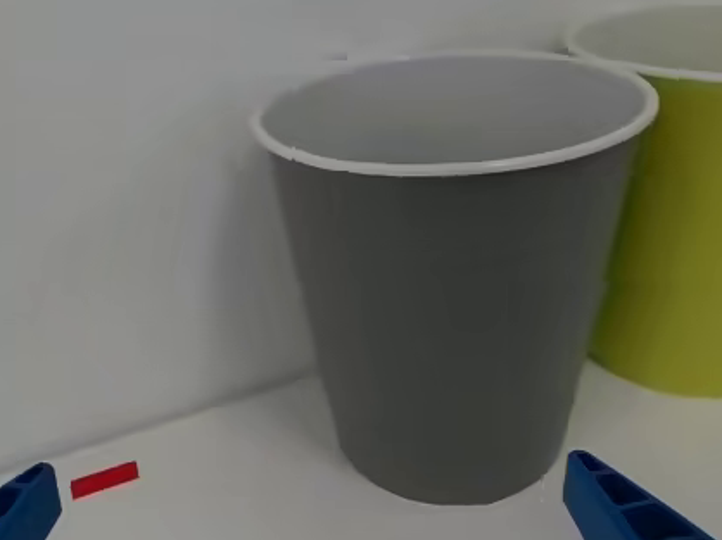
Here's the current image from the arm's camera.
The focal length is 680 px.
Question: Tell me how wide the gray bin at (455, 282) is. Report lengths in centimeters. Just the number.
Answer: 17.5

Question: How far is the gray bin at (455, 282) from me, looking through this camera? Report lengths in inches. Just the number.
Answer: 12.4

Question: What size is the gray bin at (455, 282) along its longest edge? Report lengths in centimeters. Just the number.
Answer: 27.9

